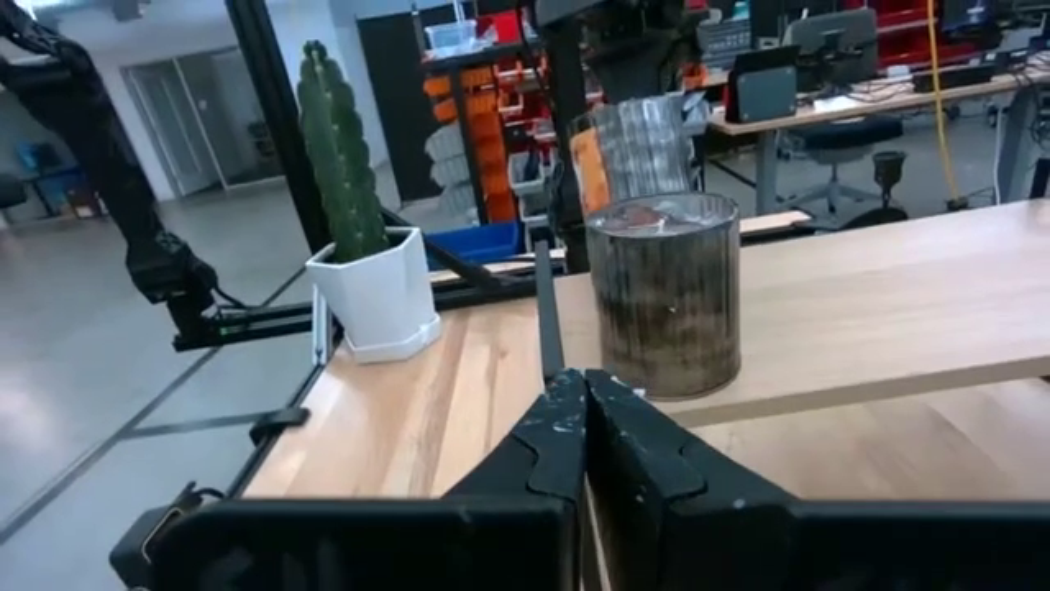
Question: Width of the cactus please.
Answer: 2.5 inches

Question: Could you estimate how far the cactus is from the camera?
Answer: 23.3 inches

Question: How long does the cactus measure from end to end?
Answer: 9.5 inches

